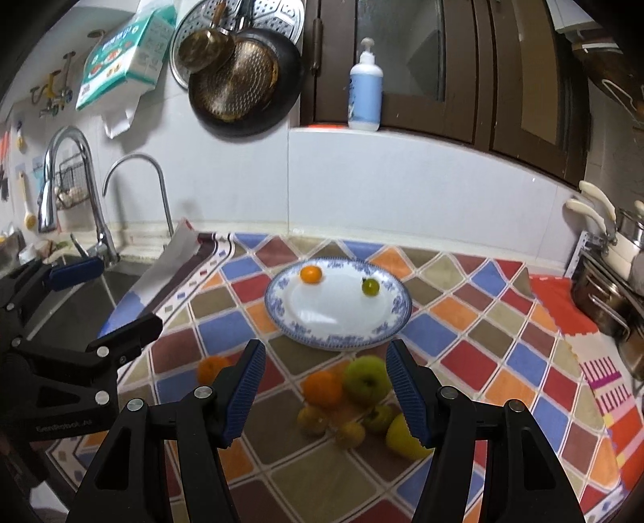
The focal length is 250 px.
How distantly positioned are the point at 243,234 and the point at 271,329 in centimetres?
24.4

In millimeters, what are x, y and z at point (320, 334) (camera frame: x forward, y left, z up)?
(308, 6, -73)

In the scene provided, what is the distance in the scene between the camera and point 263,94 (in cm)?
31.8

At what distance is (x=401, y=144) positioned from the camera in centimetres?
37.9

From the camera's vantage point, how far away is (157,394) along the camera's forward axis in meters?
0.21

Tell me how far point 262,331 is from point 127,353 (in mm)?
225

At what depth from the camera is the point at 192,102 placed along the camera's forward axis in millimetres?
329

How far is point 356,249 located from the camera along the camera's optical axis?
0.46 meters

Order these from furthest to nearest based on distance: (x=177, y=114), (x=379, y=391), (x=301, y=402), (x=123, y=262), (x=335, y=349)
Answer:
1. (x=123, y=262)
2. (x=177, y=114)
3. (x=335, y=349)
4. (x=301, y=402)
5. (x=379, y=391)

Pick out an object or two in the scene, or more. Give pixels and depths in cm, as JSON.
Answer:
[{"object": "lone orange", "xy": [209, 368], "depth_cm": 22.2}, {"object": "soap bottle", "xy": [365, 95], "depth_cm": 34.3}, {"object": "yellow fruit", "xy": [403, 439], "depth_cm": 16.6}, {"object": "small green fruit", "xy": [370, 287], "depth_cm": 38.2}, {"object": "green apple", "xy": [366, 379], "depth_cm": 21.7}, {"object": "small orange fruit", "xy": [311, 274], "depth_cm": 40.0}]

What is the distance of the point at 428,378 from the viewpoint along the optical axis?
84 millimetres

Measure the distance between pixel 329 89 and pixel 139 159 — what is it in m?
0.47

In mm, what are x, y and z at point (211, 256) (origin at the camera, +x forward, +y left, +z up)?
(485, 241, 43)

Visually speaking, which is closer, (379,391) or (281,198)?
(379,391)

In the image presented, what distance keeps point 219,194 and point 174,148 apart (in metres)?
0.16

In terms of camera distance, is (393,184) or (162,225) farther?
(162,225)

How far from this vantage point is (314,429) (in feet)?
0.63

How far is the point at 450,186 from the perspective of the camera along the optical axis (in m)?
0.41
